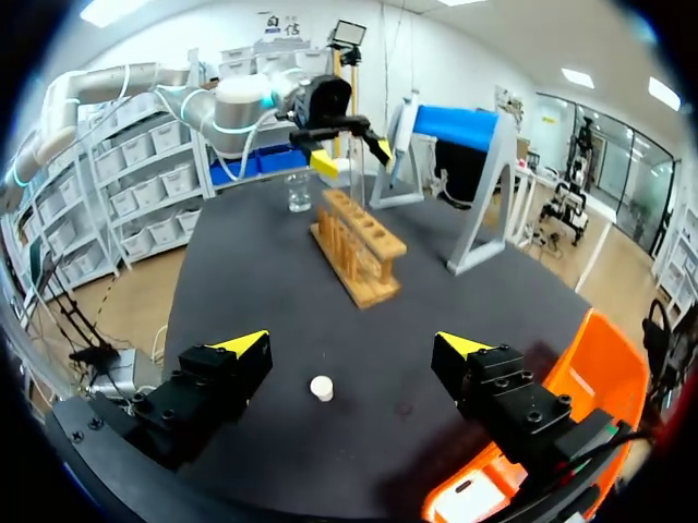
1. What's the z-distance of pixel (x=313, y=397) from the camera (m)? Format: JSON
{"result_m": 0.209}
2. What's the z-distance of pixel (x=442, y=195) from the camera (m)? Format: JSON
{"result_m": 1.759}
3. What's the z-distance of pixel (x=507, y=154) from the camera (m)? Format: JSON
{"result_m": 0.271}
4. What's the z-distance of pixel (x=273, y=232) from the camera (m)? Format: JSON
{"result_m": 0.494}
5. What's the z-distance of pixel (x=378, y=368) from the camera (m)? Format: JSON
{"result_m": 0.237}
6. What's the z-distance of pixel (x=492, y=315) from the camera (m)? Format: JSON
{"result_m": 0.285}
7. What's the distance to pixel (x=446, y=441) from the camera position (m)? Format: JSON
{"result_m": 0.156}
